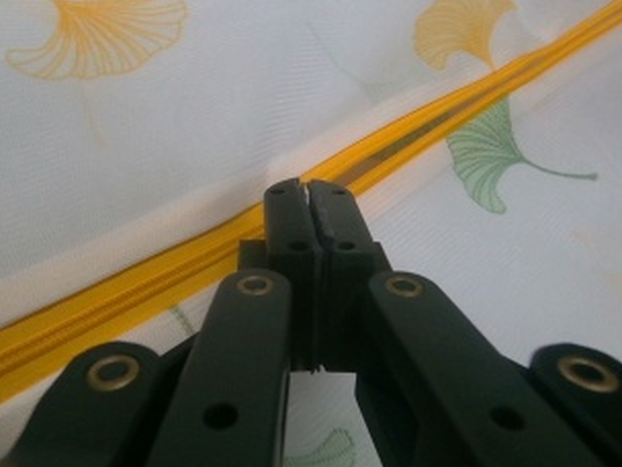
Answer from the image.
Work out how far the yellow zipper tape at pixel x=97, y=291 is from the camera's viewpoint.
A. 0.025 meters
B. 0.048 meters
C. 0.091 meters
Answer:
C. 0.091 meters
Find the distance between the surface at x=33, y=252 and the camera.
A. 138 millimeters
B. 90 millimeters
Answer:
B. 90 millimeters
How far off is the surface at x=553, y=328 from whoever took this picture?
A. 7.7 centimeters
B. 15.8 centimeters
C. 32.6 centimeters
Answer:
B. 15.8 centimeters
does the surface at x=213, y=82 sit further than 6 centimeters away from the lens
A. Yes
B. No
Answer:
A. Yes
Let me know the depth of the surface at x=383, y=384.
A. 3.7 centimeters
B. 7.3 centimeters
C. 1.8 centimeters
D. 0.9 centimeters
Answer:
B. 7.3 centimeters
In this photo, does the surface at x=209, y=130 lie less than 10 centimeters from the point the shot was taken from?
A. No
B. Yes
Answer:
A. No
